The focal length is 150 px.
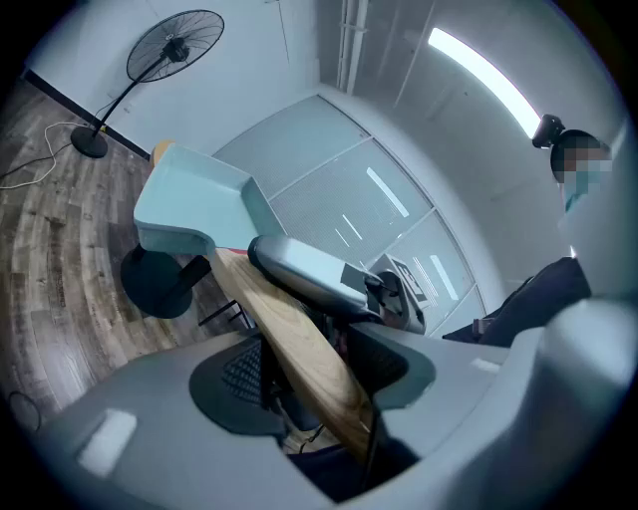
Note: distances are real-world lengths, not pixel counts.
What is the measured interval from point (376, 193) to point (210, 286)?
1868mm

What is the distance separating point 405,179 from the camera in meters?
1.450

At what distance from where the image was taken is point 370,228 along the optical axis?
140.2 cm

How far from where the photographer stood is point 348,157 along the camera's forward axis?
1.467 meters

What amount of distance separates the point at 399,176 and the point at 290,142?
4.229ft

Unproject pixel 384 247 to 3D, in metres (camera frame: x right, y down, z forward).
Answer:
(0.643, -0.058, 1.387)

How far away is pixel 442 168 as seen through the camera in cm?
147.1

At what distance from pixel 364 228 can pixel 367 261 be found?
1.043 feet

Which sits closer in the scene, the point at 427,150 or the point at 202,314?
the point at 202,314

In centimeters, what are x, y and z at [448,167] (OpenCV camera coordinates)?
(173.4, -114.6, 146.7)

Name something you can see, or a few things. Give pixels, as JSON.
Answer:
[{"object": "handle", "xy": [300, 340]}, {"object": "pan", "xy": [194, 204]}]

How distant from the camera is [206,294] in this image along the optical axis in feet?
3.710

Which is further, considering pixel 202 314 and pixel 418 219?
pixel 418 219

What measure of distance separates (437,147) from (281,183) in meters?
2.131

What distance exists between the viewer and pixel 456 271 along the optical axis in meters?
1.372

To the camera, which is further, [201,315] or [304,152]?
[304,152]

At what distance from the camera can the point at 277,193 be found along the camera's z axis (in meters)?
1.429

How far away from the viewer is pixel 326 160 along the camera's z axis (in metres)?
1.463
